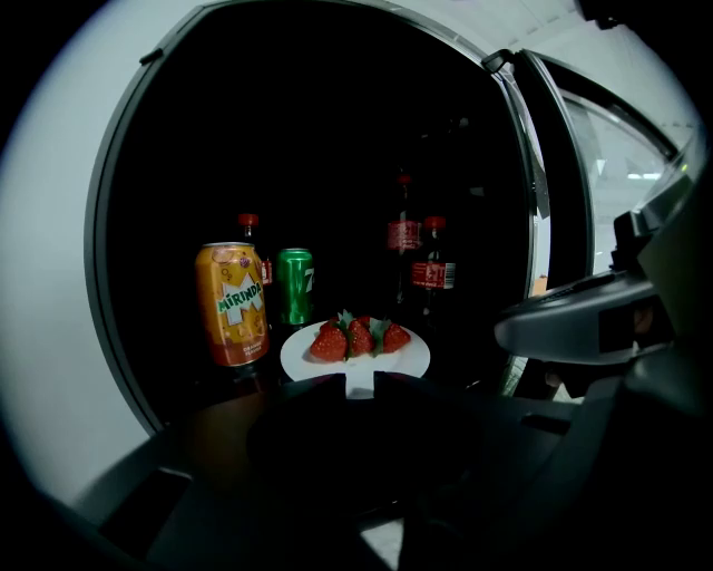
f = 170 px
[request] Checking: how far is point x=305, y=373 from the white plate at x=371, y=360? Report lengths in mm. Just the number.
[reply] 59
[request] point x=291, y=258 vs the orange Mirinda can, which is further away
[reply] point x=291, y=258
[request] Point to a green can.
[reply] x=296, y=288
